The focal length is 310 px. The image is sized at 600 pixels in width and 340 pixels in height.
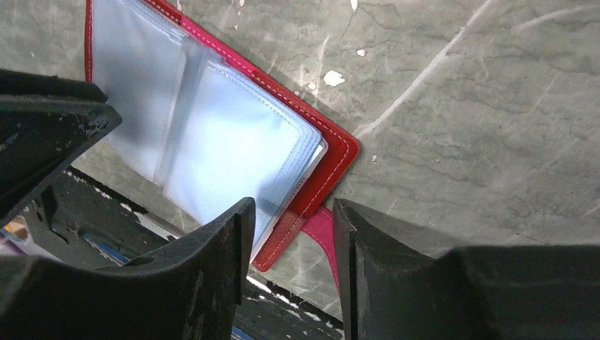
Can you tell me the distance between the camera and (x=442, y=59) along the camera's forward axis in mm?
109

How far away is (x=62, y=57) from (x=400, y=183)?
0.220 meters

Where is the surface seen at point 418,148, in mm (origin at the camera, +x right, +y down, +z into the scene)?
(46, -8, 125)

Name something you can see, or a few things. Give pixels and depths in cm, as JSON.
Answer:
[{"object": "card holder", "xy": [226, 134], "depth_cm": 15.3}]

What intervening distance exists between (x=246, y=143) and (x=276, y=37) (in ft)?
0.165

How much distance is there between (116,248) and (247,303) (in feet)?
0.433

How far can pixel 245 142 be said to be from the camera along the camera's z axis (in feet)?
0.490

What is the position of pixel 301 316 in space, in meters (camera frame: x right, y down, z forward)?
(-0.002, 0.096, 0.198)

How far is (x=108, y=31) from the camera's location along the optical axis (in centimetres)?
16.1

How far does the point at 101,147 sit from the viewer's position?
0.216m

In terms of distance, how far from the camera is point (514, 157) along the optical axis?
11.2cm

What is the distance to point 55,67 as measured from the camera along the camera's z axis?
201 millimetres

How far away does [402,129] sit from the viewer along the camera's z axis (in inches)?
4.92

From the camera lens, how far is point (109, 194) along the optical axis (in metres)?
0.236

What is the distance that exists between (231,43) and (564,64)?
0.418 ft

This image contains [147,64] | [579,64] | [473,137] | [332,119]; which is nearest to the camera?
[579,64]

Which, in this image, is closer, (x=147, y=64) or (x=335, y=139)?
(x=335, y=139)

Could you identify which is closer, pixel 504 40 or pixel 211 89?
pixel 504 40
